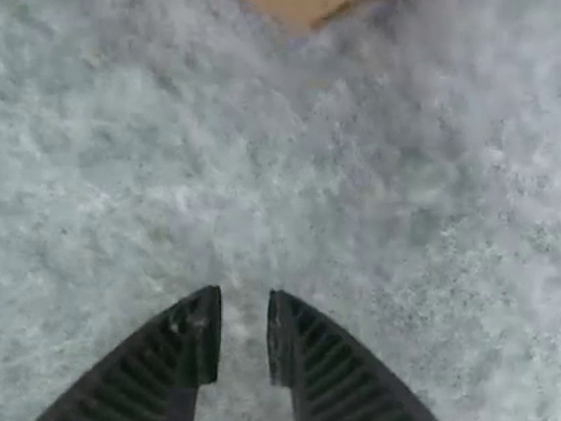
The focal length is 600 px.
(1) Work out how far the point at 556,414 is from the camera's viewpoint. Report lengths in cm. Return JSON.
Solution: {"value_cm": 16.7}
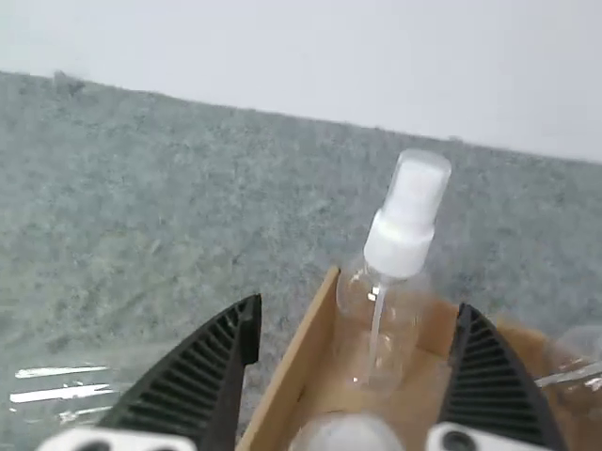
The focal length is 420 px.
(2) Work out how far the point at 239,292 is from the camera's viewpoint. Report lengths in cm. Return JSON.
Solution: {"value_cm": 28.6}
